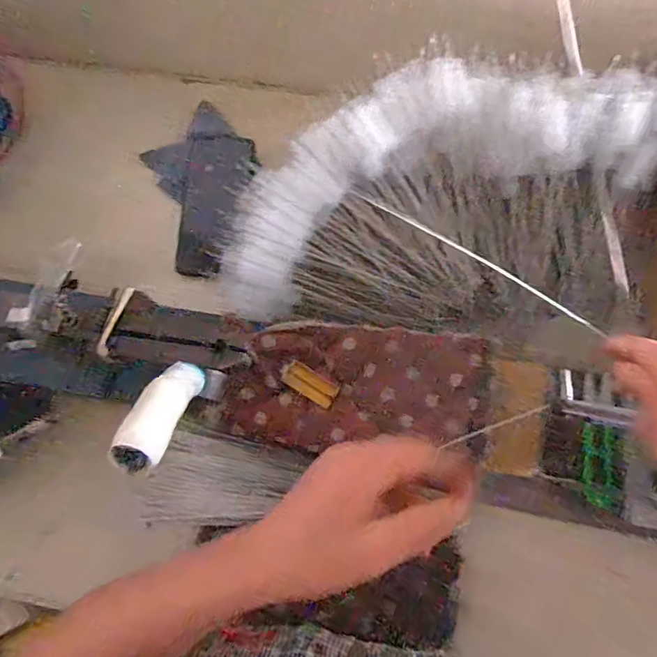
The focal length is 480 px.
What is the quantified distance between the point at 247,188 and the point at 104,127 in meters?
0.35

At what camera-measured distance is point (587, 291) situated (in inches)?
19.17

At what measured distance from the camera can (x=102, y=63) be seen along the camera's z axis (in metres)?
0.65

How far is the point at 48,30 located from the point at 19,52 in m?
0.04

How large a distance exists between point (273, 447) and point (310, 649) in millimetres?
173

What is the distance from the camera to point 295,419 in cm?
44.7

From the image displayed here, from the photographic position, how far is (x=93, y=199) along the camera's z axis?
2.301 feet

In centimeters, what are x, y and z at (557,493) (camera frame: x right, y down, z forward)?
(20.3, 14.6, 42.9)

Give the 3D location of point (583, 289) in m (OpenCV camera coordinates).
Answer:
(0.256, -0.039, 0.486)

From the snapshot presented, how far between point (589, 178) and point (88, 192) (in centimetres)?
63.9

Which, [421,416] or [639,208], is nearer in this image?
[421,416]

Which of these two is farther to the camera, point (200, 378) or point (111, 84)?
point (111, 84)

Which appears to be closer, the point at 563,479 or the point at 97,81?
the point at 563,479

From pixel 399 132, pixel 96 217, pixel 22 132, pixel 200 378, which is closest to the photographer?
pixel 200 378

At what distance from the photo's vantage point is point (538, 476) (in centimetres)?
43.7

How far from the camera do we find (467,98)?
0.40 m

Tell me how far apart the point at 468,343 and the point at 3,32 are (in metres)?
0.65

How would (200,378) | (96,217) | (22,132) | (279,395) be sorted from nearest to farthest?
(200,378)
(279,395)
(22,132)
(96,217)

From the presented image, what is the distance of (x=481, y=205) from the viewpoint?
45.2 centimetres

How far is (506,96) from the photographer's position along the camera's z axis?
0.40 metres

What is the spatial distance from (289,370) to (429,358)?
5.09 inches

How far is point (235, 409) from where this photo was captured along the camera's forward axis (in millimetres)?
447

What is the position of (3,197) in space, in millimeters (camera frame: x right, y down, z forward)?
(-423, -170, 630)
